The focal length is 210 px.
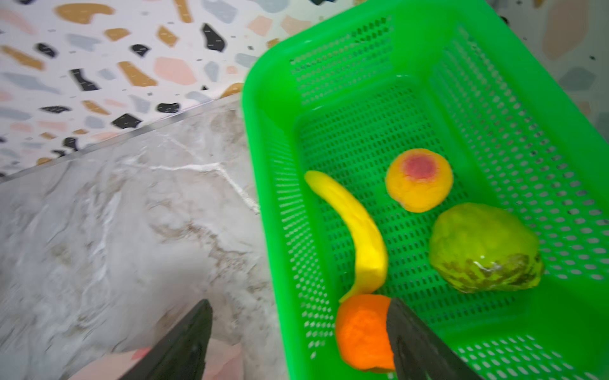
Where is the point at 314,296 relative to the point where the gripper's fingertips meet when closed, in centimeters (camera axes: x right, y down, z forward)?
(1.6, 5.0, 11.5)

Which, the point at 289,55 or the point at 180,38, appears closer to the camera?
the point at 289,55

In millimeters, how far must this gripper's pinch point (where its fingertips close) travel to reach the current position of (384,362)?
128

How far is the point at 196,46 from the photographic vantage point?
0.332 m

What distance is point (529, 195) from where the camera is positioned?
19.8 cm

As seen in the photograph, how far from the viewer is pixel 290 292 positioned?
0.178 metres

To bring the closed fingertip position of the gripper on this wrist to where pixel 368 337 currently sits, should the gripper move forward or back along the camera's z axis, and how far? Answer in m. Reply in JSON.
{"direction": "forward", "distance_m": 0.079}

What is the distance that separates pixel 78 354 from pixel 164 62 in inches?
17.39

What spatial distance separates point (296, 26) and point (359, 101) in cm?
14.7

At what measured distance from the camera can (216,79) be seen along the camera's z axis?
1.280 ft

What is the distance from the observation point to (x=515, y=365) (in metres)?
0.164

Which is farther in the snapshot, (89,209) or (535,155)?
(89,209)

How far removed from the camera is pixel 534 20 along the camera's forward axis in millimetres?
278

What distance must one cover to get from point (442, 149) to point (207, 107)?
398mm

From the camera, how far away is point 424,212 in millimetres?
251

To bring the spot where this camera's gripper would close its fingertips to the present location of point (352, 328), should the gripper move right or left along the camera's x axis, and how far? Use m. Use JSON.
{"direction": "right", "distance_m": 0.046}

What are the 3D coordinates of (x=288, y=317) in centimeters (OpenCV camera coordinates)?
(-0.9, 9.7, 17.0)

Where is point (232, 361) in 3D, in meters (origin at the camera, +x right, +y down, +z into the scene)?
(-0.082, 0.200, 0.263)

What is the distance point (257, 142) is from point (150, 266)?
26.6 centimetres

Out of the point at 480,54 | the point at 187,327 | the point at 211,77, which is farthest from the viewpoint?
the point at 211,77

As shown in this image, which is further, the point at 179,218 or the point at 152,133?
the point at 152,133

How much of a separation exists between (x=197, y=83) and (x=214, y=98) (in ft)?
0.136

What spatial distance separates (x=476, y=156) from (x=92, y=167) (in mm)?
650

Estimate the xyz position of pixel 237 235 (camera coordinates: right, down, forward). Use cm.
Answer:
(-9.0, 6.5, 30.9)

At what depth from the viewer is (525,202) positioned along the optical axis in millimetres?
202

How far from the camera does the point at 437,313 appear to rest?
22.3 centimetres

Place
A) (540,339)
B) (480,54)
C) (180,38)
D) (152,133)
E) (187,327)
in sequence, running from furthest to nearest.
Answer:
(152,133)
(180,38)
(480,54)
(540,339)
(187,327)
